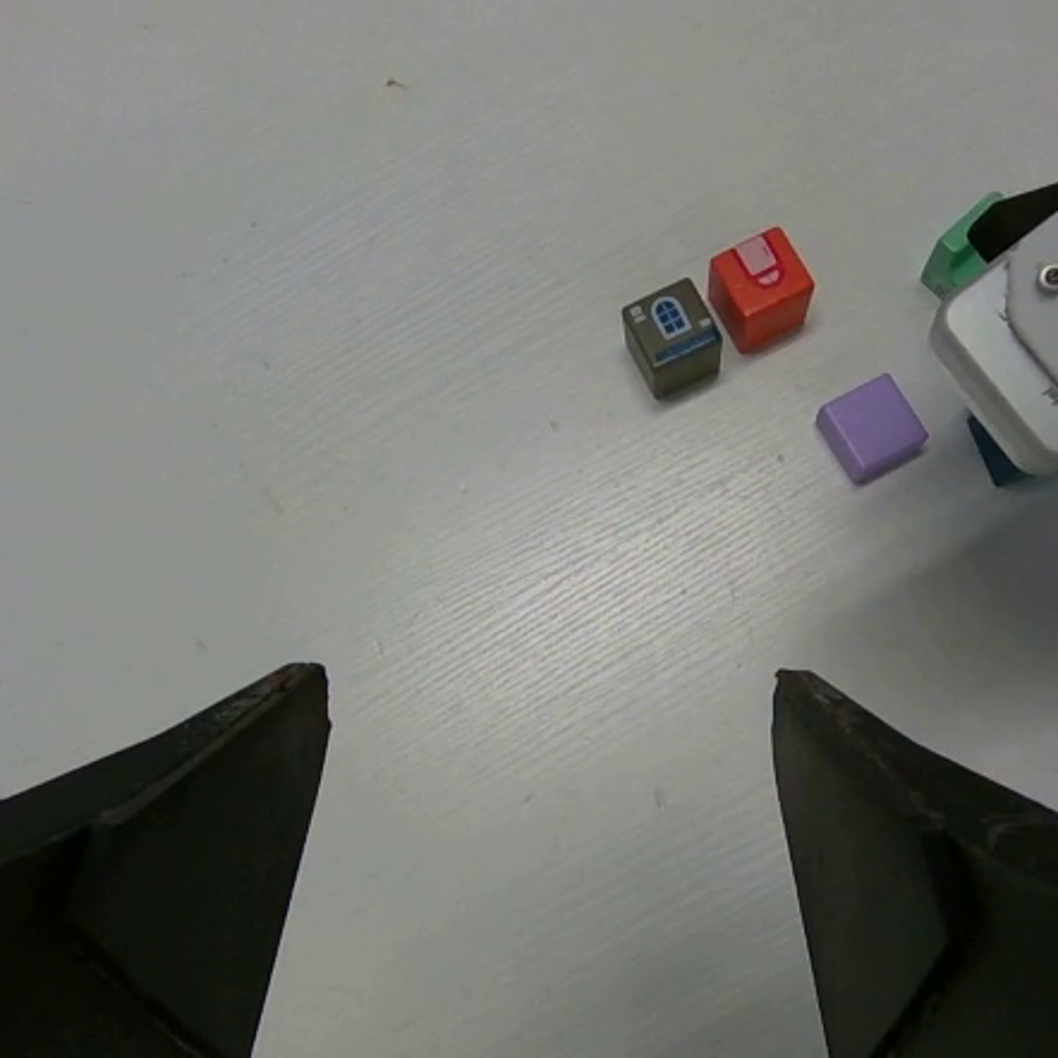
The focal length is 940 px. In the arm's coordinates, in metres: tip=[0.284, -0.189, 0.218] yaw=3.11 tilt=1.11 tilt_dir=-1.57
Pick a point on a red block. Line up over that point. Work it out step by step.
Red block: pixel (757, 281)
Spot straight below the gripper: (603, 754)
Offset right in the picture ~ 0.061 m
Offset up in the picture ~ 0.172 m
Picture right, in the arm's axes = (cos(yaw), sin(yaw)) = (cos(3.11), sin(3.11)) = (-1.000, 0.032)
Picture up, in the arm's axes = (-sin(yaw), cos(yaw)) = (-0.032, -1.000)
Move = offset right * picture right + offset up * picture up = 0.061 * (-1.000, 0.032) + 0.172 * (-0.032, -1.000) = (-0.067, -0.170) m
Target = tip + move = (0.284, -0.189) + (-0.067, -0.170) = (0.217, -0.359) m
Distance to move = sqrt((-0.067)**2 + (-0.170)**2) = 0.183 m
Lined up to begin with (within 0.02 m)? 0.183 >= 0.02, so no
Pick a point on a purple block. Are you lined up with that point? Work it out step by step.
Purple block: pixel (874, 432)
Spot straight below the gripper: (603, 754)
Offset right in the picture ~ 0.103 m
Offset up in the picture ~ 0.117 m
Picture right, in the arm's axes = (cos(yaw), sin(yaw)) = (cos(3.11), sin(3.11)) = (-1.000, 0.032)
Picture up, in the arm's axes = (-sin(yaw), cos(yaw)) = (-0.032, -1.000)
Move = offset right * picture right + offset up * picture up = 0.103 * (-1.000, 0.032) + 0.117 * (-0.032, -1.000) = (-0.107, -0.114) m
Target = tip + move = (0.284, -0.189) + (-0.107, -0.114) = (0.177, -0.303) m
Distance to move = sqrt((-0.107)**2 + (-0.114)**2) = 0.156 m
Lined up (within 0.02 m)? 0.156 >= 0.02, so no
